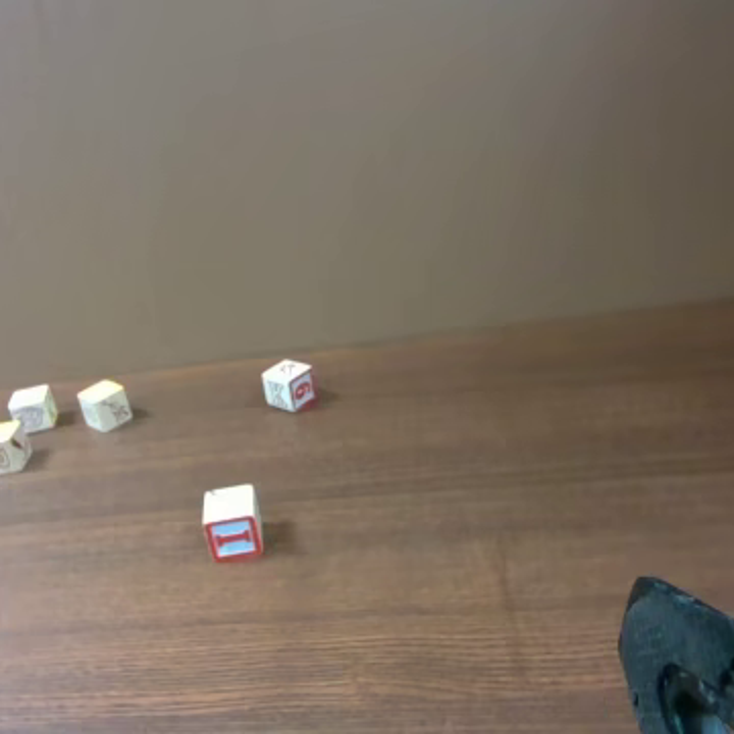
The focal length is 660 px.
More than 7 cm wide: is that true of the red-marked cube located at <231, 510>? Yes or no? No
